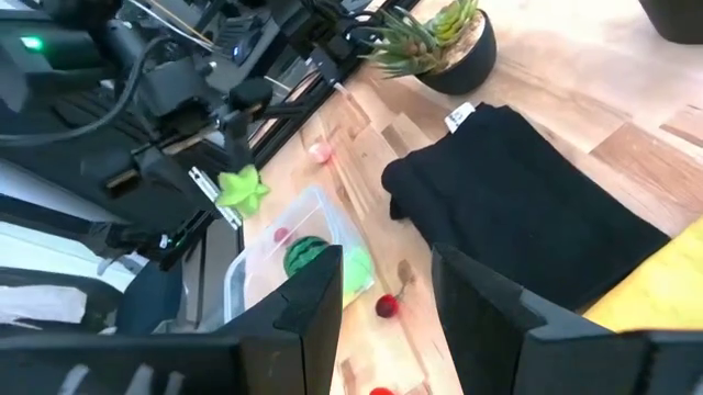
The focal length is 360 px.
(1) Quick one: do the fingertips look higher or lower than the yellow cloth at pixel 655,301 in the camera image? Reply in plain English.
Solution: The fingertips are higher in the camera image.
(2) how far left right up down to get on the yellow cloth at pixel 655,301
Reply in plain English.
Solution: 17.2 cm to the right and 8.0 cm down should do it.
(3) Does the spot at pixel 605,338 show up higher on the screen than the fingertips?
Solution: No.
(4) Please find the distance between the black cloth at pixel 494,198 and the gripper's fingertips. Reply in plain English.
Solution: The fingertips are 24.3 cm from the black cloth at pixel 494,198.
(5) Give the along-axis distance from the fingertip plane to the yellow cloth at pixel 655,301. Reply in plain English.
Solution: 8.6 cm in the pointing direction.
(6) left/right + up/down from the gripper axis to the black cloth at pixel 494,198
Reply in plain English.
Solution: To line the gripper up with the black cloth at pixel 494,198 in its own frame, it should move 11.3 cm to the right and 5.8 cm down.
